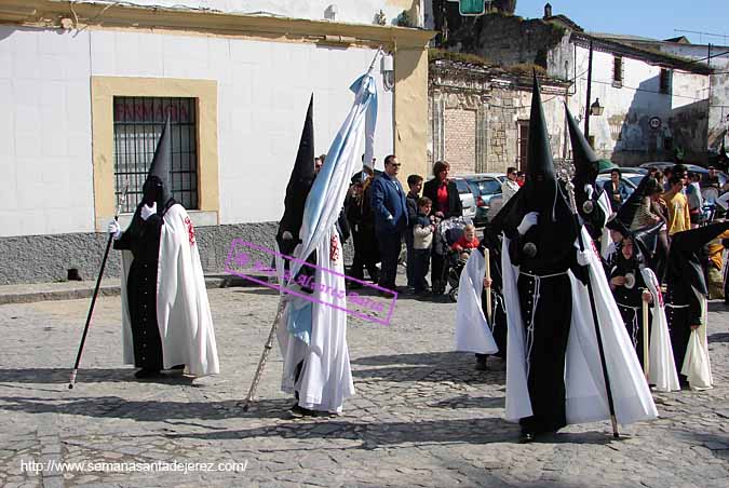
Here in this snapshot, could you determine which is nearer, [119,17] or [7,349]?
[7,349]

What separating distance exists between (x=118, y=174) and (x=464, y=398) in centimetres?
801

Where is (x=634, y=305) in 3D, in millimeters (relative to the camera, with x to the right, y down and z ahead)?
(2241, 507, 7219)

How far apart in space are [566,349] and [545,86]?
29.0 m

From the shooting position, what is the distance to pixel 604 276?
6.00 meters

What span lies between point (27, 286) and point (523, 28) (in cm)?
3025

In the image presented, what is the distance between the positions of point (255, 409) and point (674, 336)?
12.0 ft

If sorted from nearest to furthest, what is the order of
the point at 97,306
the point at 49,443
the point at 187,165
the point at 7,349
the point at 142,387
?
1. the point at 49,443
2. the point at 142,387
3. the point at 7,349
4. the point at 97,306
5. the point at 187,165

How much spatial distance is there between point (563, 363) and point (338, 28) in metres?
10.1

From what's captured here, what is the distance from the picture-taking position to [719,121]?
4581 cm

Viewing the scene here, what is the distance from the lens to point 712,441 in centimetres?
598

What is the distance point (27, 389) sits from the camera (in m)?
7.16

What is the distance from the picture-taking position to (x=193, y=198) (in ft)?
45.6

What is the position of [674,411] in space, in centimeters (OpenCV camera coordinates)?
(239, 130, 671)

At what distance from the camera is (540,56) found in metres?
37.8

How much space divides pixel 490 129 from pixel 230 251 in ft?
56.0

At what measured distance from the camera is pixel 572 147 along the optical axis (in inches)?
261

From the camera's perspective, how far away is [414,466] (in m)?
5.44

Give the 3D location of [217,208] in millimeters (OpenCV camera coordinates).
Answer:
(-2355, -563, 13945)

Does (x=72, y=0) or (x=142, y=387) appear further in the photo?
(x=72, y=0)

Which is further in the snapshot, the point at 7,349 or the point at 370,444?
the point at 7,349

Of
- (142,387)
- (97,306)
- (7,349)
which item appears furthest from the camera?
(97,306)

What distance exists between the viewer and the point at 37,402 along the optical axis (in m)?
6.78
